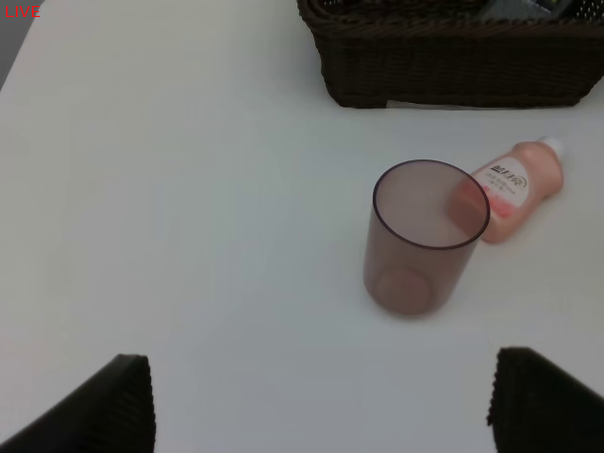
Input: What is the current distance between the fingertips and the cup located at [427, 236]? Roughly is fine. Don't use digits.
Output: Twenty-seven centimetres.
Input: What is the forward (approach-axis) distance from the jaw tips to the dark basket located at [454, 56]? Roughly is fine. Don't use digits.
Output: Thirty-eight centimetres.
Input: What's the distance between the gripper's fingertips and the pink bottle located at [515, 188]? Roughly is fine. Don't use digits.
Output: Thirty-four centimetres.
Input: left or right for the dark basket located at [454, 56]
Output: Right.
